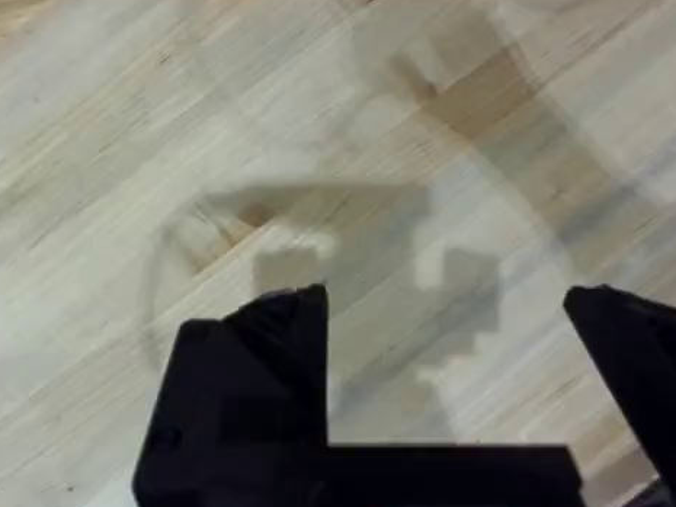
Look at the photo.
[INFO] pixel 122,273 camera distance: 40cm
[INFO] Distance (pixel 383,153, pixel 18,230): 29cm
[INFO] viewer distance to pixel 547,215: 43cm
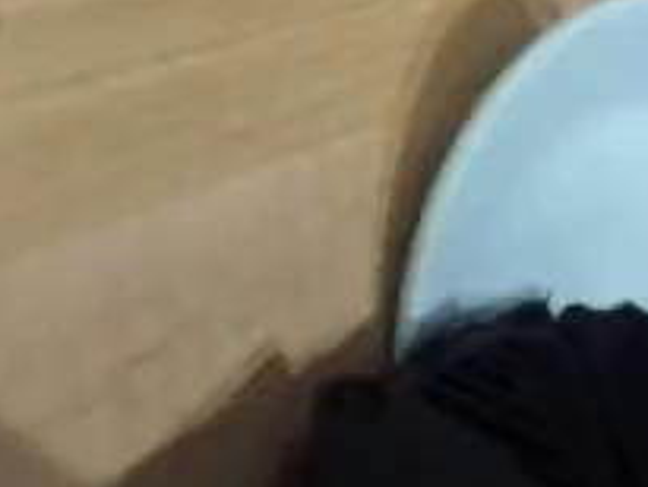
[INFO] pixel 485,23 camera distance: 21cm
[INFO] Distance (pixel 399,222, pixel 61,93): 8cm
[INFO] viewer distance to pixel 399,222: 18cm
